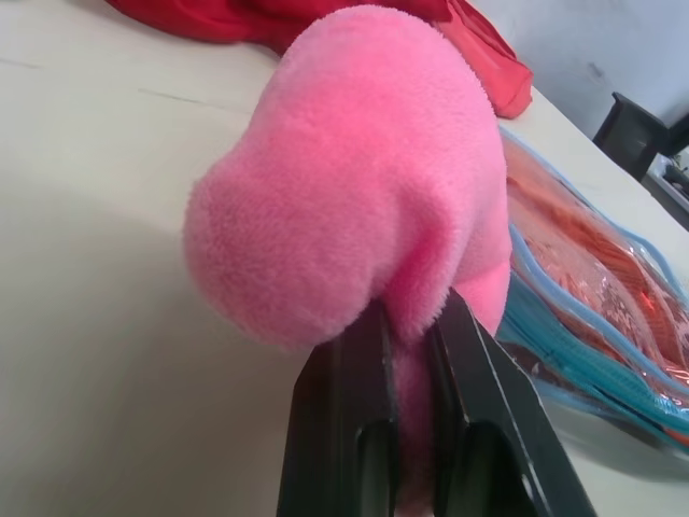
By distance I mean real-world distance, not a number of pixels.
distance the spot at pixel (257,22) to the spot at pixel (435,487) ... 28.6 cm.
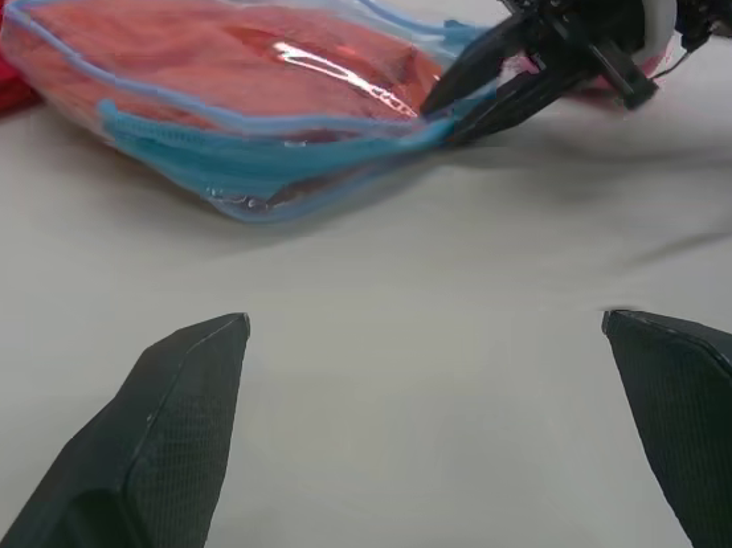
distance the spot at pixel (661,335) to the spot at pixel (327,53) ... 23.6 cm.
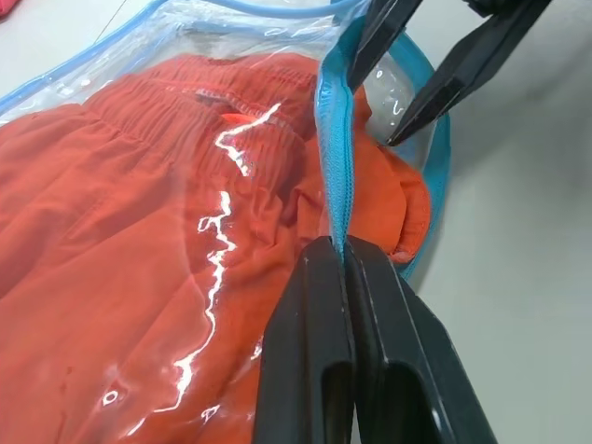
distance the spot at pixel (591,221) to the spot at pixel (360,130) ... 10.9 cm.
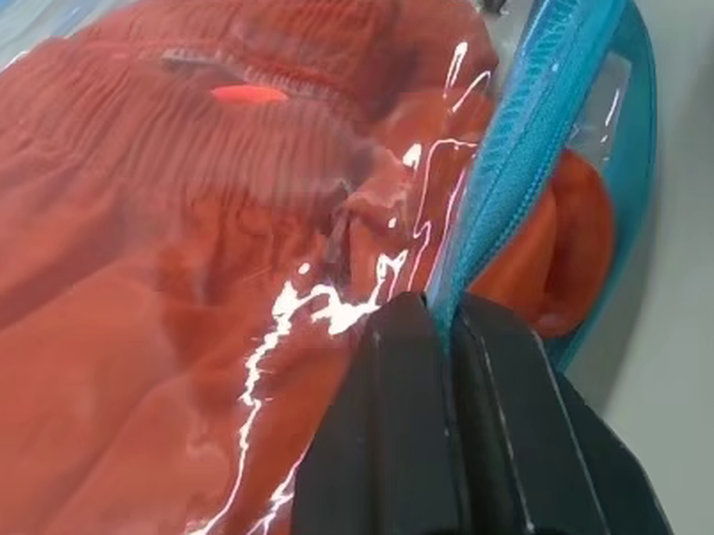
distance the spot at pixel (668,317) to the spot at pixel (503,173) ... 7.2 cm.
